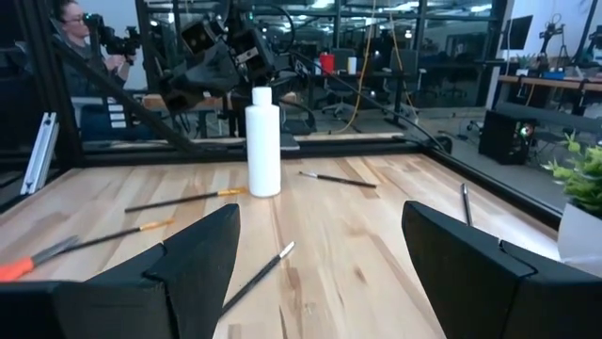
Prompt: In an unmirrored copy of the camera image, which side of the potted plant near (x=579, y=177) would the bottle near (x=261, y=113) appear on: right or left?
Response: left

Prompt: If a cloth is pulled across the picture starting from the right edge, which gets covered first: the bottle near (x=261, y=113) or the potted plant near (x=579, y=177)?
Response: the potted plant

Prompt: Moving the potted plant near (x=579, y=177) and the bottle near (x=261, y=113) only sideways so that one eclipses the other as seen from the camera, which gets eclipsed, the potted plant near (x=579, y=177) or the bottle near (x=261, y=113)?
Response: the bottle

Prompt: If both were the same real size, which would look smaller in the photo: the bottle near (x=261, y=113) or the potted plant near (x=579, y=177)?
Response: the bottle

